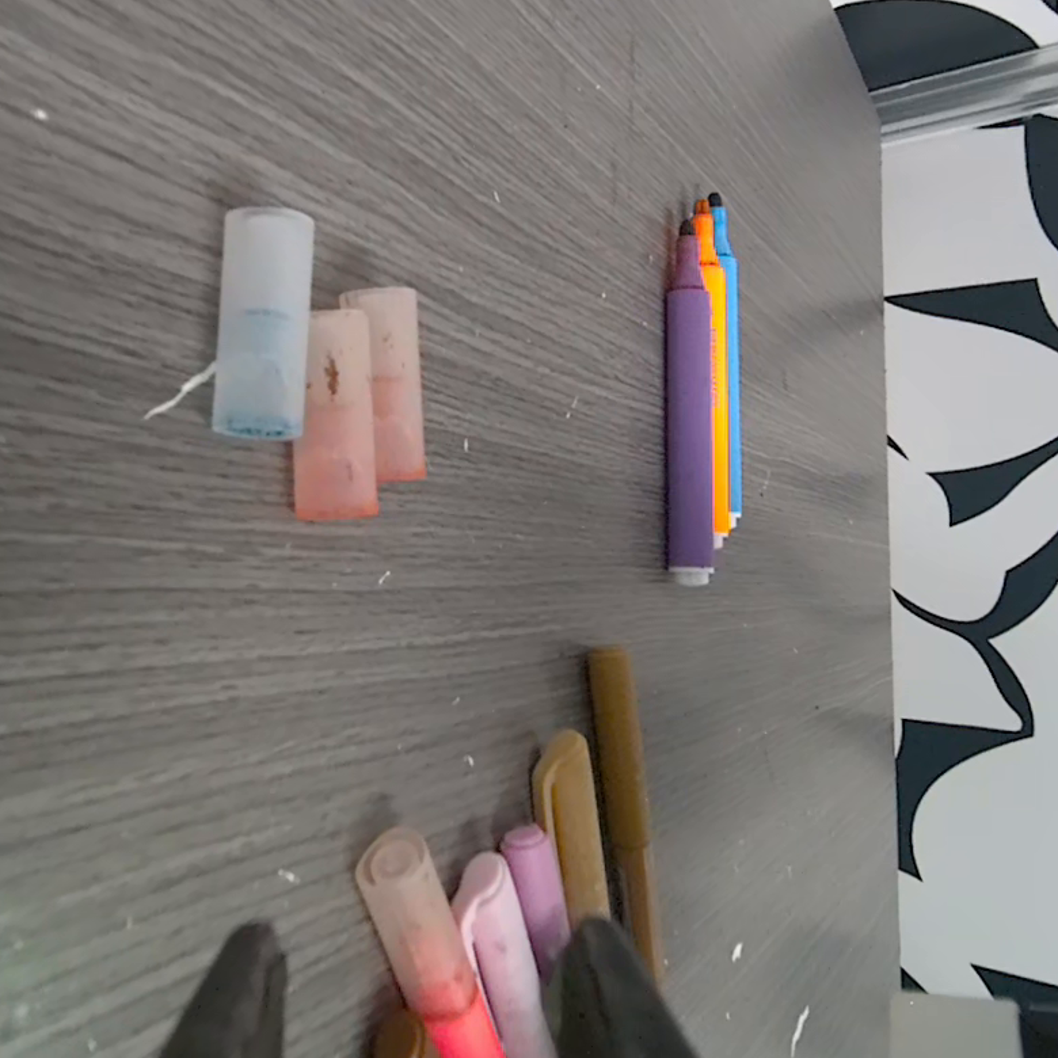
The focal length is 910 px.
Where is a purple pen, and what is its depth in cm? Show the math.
Location: (687, 300)
Opposite edges: (688, 231), (691, 585)
Apparent span = sqrt((691 - 688)^2 + (585 - 231)^2) = 354 px
Real span ≈ 11.9 cm
Distance from the camera = focal length * real span / apparent span = 910 * 11.9 / 354 = 30.6 cm
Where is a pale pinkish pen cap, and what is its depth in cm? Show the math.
Location: (398, 876)
Opposite edges: (382, 836), (449, 1017)
Apparent span = sqrt((449 - 382)^2 + (1017 - 836)^2) = 193 px
Real span ≈ 3.8 cm
Distance from the camera = focal length * real span / apparent span = 910 * 3.8 / 193 = 17.9 cm
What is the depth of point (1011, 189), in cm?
73.7
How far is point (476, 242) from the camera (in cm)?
23.1
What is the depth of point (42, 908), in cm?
12.9
